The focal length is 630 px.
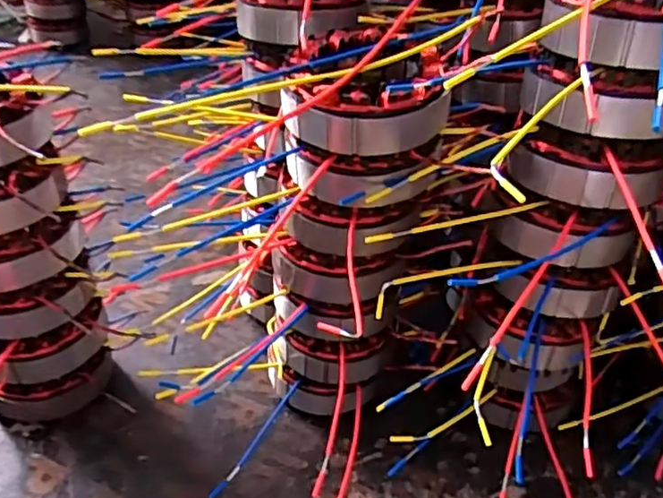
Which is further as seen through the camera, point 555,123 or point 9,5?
point 9,5

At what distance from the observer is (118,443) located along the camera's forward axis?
446mm

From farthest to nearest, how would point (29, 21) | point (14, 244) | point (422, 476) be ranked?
point (29, 21), point (422, 476), point (14, 244)

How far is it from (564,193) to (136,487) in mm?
325

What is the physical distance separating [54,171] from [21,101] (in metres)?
0.051

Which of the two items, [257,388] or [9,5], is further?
[9,5]

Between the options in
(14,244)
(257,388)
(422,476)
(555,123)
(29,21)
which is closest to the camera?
(555,123)

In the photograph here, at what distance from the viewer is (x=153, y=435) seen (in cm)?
45.3

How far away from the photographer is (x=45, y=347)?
41.3cm

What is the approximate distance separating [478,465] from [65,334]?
29.6 cm

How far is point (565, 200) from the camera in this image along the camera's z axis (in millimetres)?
343

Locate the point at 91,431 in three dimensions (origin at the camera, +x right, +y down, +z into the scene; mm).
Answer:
(-171, 130, 454)

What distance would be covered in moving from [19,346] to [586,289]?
1.166 ft

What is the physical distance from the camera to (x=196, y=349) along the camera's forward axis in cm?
51.8

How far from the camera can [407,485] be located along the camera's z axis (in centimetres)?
42.7

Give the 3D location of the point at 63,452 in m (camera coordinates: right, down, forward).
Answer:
(-0.183, 0.140, 0.435)

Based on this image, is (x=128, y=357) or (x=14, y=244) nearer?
(x=14, y=244)

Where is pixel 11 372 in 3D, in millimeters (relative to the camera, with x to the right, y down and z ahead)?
(-209, 80, 416)

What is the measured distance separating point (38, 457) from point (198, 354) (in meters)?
0.135

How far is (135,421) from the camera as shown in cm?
46.1

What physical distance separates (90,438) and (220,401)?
9.3 centimetres

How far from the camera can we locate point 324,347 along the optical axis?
42.6 cm

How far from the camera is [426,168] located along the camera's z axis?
1.095 feet
